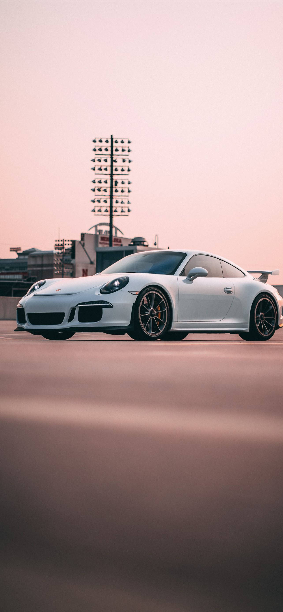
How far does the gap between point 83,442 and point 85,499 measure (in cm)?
69

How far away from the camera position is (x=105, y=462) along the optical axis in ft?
7.31

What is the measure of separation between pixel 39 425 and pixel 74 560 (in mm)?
1444

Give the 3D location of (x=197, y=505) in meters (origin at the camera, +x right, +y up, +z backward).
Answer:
(0.15, -0.54, -1.79)

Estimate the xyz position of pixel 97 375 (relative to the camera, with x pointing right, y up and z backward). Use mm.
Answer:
(-310, -492, -4660)

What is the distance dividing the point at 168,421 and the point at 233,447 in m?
0.54

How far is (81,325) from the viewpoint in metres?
8.00

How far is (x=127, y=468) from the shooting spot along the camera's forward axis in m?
2.16

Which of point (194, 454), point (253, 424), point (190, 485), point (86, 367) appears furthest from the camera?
point (86, 367)

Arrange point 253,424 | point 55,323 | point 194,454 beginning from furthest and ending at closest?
point 55,323 → point 253,424 → point 194,454

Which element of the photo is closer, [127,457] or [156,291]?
[127,457]

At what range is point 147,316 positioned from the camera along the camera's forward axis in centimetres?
827

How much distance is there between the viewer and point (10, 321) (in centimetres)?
2073

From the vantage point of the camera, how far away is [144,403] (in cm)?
346

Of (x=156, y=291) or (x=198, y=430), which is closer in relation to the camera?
(x=198, y=430)

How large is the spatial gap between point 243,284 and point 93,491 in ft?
26.1

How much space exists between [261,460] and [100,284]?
6.16m

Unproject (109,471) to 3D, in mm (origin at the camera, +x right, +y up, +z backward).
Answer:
(-105, -535, -2129)

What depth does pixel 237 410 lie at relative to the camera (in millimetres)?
3299

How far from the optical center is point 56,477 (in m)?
2.04

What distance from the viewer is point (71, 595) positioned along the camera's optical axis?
1.24 m

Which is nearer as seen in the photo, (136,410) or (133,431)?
(133,431)

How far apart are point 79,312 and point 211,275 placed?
2292 mm
